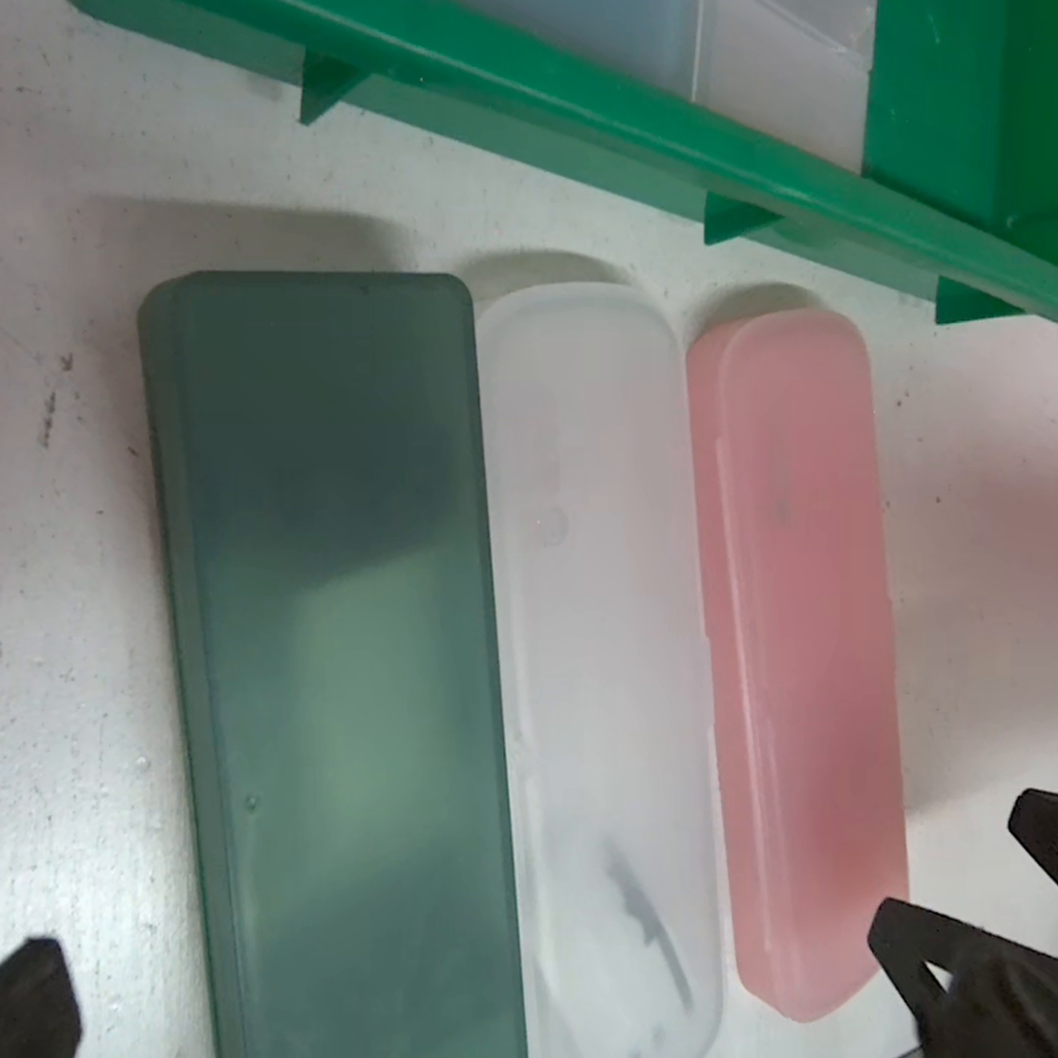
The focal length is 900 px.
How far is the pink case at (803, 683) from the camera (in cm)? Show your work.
Physical size ≈ 21.6 cm
Opposite edges: (775, 313), (829, 1011)
Size in pixels = √((829 - 775)² + (1011 - 313)²) = 700 px
Distance from the camera = focal length · physical size / size in pixels = 900 · 21.6 / 700 = 27.8 cm
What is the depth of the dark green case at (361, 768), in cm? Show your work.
Physical size ≈ 7.0 cm
Opposite edges: (190, 784), (503, 755)
Size in pixels = √((503 - 190)² + (784 - 755)²) = 314 px
Distance from the camera = focal length · physical size / size in pixels = 900 · 7.0 / 314 = 20.1 cm
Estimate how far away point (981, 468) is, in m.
0.372
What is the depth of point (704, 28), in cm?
24.2
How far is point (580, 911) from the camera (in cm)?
23.9
